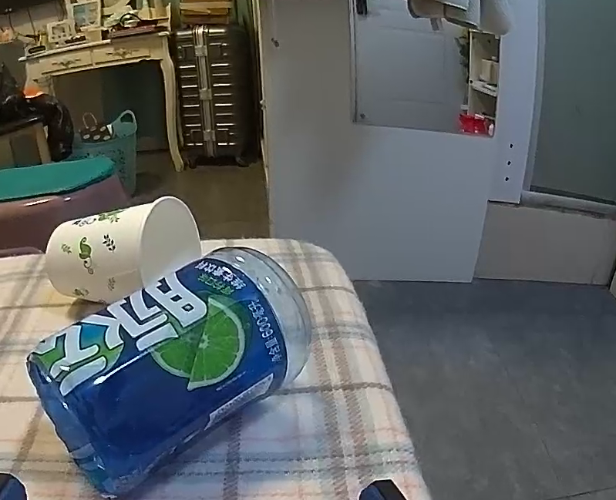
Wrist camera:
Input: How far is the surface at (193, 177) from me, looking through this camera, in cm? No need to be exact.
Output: 220 cm from the camera.
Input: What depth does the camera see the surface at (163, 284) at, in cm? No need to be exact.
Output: That's 19 cm.
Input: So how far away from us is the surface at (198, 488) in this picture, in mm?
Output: Approximately 169 mm.
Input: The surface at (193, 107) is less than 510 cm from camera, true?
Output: Yes.
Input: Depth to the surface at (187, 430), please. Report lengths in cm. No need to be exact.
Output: Roughly 16 cm from the viewpoint.
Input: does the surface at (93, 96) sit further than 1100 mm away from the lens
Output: Yes.
